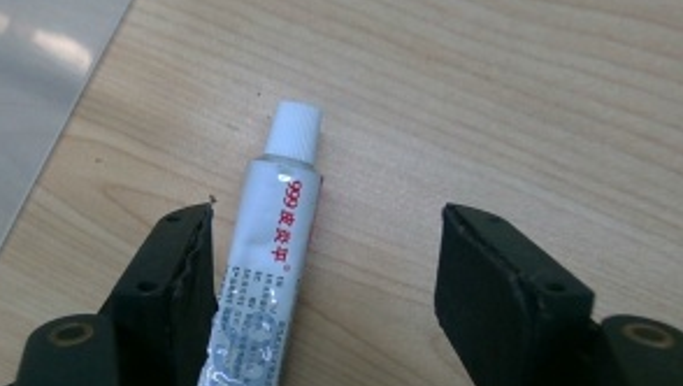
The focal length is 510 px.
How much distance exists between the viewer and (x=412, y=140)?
0.523ft

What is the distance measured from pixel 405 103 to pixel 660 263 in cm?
8.9

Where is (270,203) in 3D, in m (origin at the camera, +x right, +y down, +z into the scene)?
(-0.019, 0.003, 0.135)

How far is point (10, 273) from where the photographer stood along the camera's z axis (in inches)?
5.75

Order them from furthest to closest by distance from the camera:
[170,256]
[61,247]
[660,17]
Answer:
[660,17] → [61,247] → [170,256]

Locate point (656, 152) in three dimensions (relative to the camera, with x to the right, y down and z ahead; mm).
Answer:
(94, -12, 163)

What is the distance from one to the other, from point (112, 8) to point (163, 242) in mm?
113

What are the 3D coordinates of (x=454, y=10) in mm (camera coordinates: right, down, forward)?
(35, -58, 166)

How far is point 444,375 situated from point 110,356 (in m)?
0.114

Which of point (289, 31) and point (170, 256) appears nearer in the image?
point (170, 256)

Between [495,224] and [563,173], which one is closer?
[495,224]

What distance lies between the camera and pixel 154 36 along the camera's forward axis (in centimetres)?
15.9

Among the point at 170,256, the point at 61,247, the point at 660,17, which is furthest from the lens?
the point at 660,17

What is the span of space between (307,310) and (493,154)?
74 mm

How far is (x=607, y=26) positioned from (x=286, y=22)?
0.100m

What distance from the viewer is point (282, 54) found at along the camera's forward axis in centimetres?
16.1

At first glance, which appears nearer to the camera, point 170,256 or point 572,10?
point 170,256

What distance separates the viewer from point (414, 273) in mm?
154

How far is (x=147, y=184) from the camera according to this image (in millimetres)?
153

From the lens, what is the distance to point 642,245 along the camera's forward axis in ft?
0.522

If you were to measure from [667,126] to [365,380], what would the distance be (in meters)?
0.119

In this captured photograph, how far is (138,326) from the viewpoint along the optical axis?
67 millimetres

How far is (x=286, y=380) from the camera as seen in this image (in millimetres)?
147
